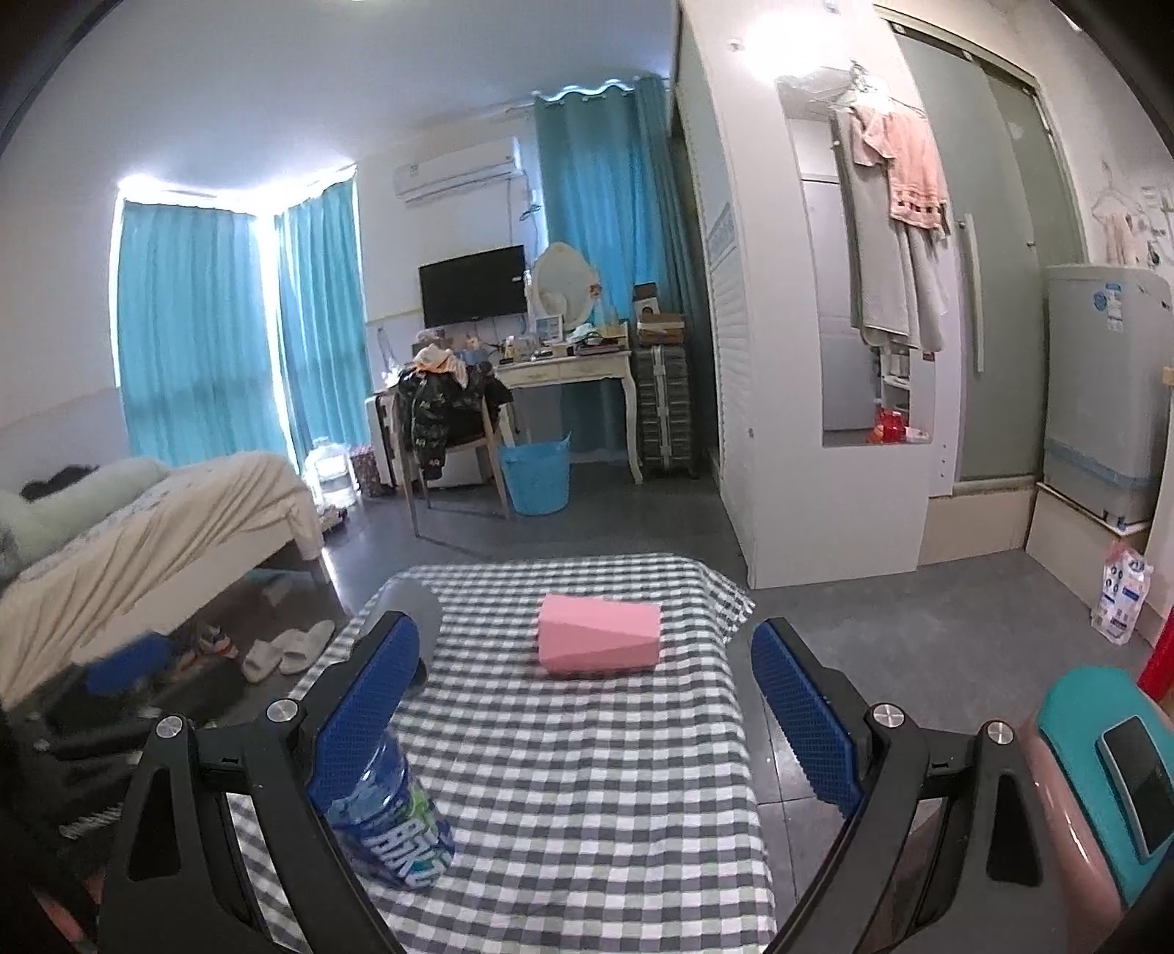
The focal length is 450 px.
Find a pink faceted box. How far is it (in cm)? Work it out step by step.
Pixel: (585, 634)
Edge pixels: (538, 633), (659, 637)
Size in the image = sqrt((659 - 538)**2 + (637 - 633)**2) = 121 px
Real size ~ 9.7 cm
Depth = focal length * real size / size in the image = 450 * 9.7 / 121 = 36.1 cm
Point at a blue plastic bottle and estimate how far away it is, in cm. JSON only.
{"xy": [393, 833], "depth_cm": 16.1}
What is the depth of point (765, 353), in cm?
108.9
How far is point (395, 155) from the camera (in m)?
2.424
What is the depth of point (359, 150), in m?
2.283
